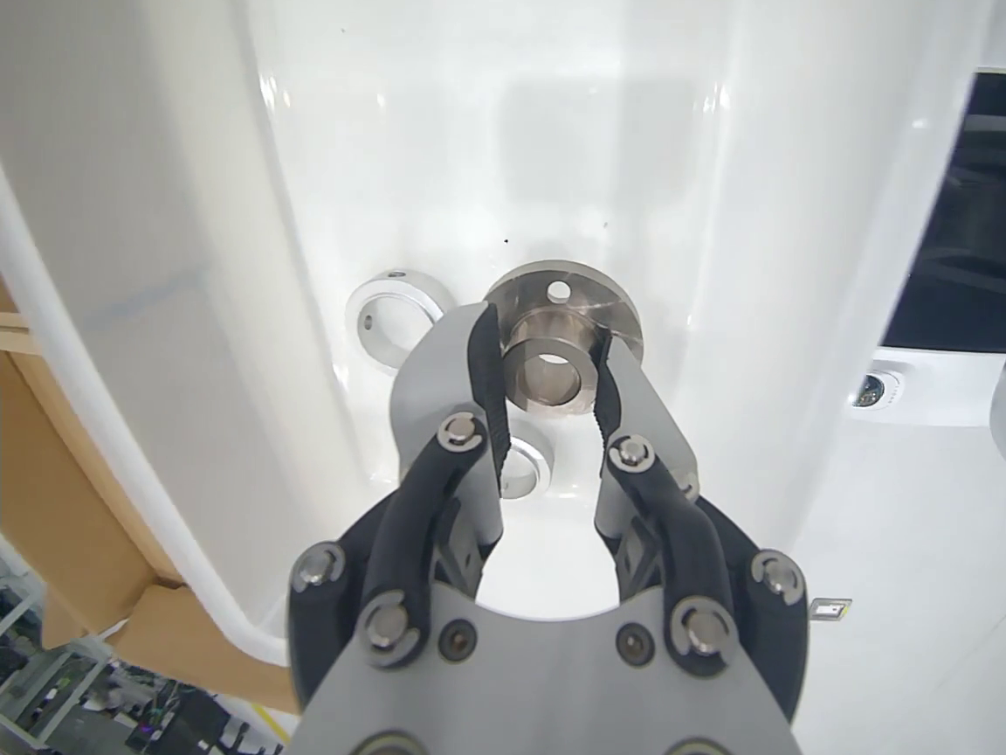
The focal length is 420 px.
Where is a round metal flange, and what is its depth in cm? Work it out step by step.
Location: (556, 310)
Endpoints: (551, 261), (585, 412)
Size in the image = sqrt((585 - 551)^2 + (412 - 261)^2) = 155 px
Real size: about 4.9 cm
Distance = focal length * real size / size in the image = 420 * 4.9 / 155 = 13.3 cm
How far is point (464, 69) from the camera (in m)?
0.143
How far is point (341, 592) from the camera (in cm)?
6.8
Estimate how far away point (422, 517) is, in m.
0.076
